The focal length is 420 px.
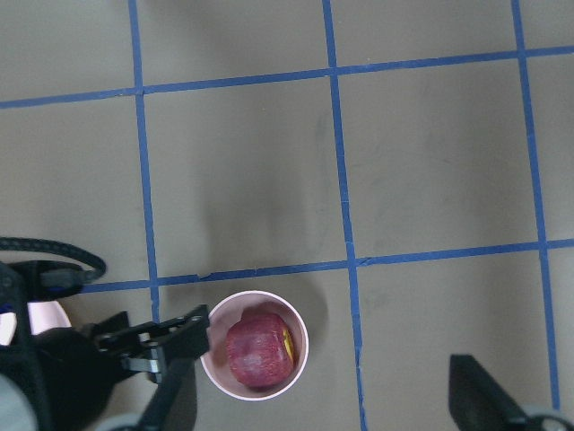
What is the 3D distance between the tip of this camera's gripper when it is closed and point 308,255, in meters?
0.350

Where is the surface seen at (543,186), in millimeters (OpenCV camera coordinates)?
(313, -38, 510)

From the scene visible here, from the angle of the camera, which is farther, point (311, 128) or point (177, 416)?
point (311, 128)

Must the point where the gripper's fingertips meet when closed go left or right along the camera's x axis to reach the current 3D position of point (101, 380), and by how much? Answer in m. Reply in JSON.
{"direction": "left", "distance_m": 0.132}

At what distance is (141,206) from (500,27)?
497 mm

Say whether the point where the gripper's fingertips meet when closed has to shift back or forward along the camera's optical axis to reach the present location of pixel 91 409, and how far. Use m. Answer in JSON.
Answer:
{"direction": "forward", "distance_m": 0.091}

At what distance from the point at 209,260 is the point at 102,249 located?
0.132 meters

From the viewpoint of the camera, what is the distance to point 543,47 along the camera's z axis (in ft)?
1.688

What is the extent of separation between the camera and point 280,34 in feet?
1.695

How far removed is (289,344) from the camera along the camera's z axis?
45.1 cm

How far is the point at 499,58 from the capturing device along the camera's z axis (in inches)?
20.25

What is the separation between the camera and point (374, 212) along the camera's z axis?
1.674ft

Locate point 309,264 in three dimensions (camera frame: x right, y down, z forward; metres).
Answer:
(0.026, 0.058, 0.510)

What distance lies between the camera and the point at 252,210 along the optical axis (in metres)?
0.511

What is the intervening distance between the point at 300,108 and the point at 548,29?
32.4 cm

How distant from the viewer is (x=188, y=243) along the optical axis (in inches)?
20.08

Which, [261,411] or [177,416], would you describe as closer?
[177,416]

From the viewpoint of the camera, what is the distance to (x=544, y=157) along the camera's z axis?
1.675 feet

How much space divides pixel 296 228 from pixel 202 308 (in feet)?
0.523

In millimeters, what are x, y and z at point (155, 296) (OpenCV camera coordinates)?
(-162, 97, 508)

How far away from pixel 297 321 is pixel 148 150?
274 millimetres

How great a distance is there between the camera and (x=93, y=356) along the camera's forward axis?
0.894 feet

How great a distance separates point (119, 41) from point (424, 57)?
0.379 metres

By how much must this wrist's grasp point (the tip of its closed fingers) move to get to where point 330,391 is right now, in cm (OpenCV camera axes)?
(3.9, 15.5, 34.5)
